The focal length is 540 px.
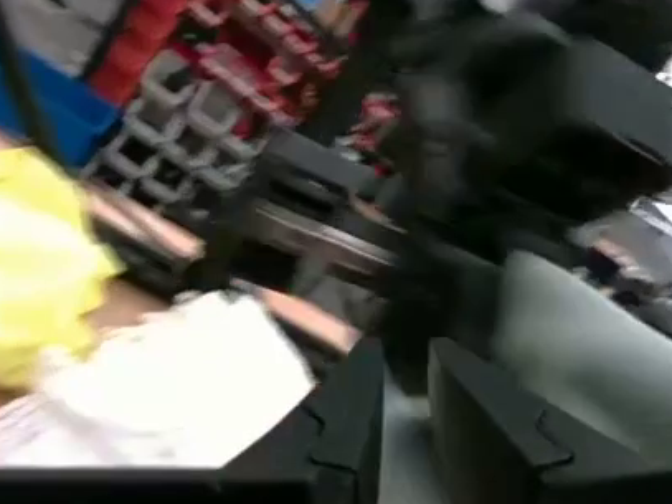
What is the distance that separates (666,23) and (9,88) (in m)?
0.485

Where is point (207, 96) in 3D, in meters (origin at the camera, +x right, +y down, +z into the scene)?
(-0.498, -0.601, 2.084)

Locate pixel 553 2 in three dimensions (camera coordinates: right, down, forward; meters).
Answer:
(0.084, -0.096, 0.203)

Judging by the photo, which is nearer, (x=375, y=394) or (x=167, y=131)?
(x=375, y=394)

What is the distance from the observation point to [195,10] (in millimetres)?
2137

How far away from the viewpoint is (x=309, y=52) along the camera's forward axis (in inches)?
83.26

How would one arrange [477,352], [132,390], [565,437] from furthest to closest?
[132,390]
[477,352]
[565,437]

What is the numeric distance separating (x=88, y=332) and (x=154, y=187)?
1829 millimetres

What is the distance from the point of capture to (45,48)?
7.846 ft

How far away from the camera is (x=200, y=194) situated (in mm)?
2210

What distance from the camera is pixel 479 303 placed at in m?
0.162

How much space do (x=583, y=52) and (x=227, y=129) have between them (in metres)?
2.060

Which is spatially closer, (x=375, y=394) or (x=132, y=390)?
(x=375, y=394)

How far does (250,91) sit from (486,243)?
2.049 m

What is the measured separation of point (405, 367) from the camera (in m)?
0.178

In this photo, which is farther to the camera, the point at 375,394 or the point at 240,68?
the point at 240,68

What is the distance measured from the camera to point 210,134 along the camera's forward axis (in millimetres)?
2101

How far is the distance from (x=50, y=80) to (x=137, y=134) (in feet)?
1.461

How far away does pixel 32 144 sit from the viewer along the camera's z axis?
19.05 inches

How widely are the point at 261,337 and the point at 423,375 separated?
322 millimetres

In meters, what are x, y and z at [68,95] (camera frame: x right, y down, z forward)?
(-1.066, -0.625, 2.148)

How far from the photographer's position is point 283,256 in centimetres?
18.5

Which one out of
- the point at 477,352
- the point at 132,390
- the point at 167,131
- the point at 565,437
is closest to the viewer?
the point at 565,437
